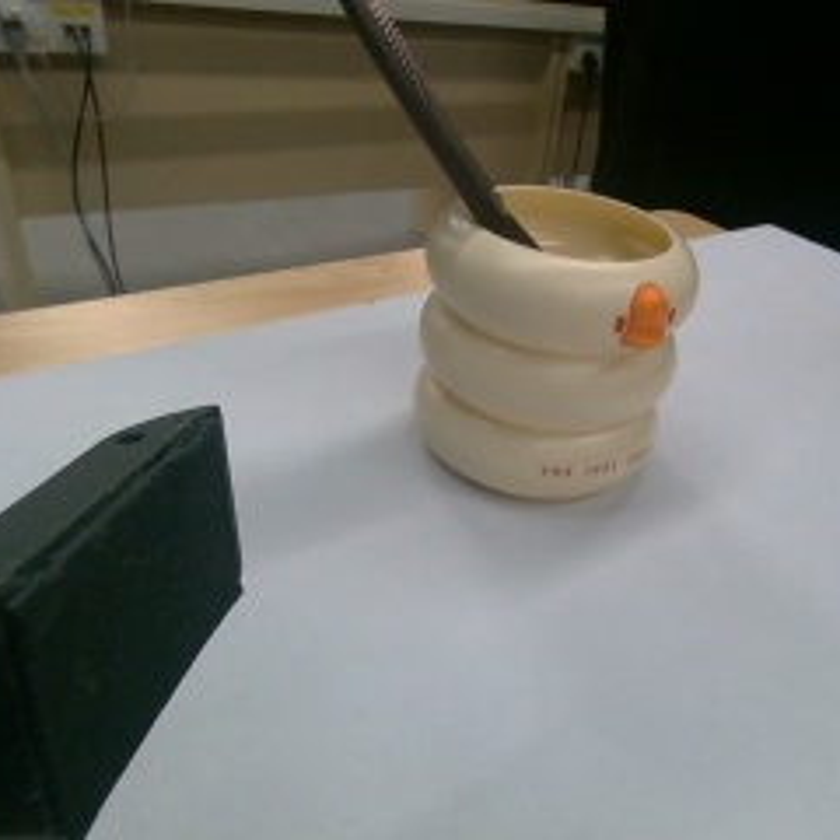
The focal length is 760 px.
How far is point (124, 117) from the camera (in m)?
1.32
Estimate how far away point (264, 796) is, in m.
0.19
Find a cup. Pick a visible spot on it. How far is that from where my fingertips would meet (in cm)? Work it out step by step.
Where the fingertips would meet: pixel (595, 433), depth: about 11.2 cm
Cup: pixel (551, 320), depth: about 25.3 cm
Ahead = object depth - fingertip depth = 25.3 - 11.2 = 14.1 cm
Right of the fingertips: about -0.2 cm
Down from the fingertips: about -3.5 cm
Straight-line distance = sqrt(ahead^2 + right^2 + down^2) = sqrt(14.1^2 + (-0.2)^2 + (-3.5)^2) = 14.5 cm
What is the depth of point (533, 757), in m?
0.21
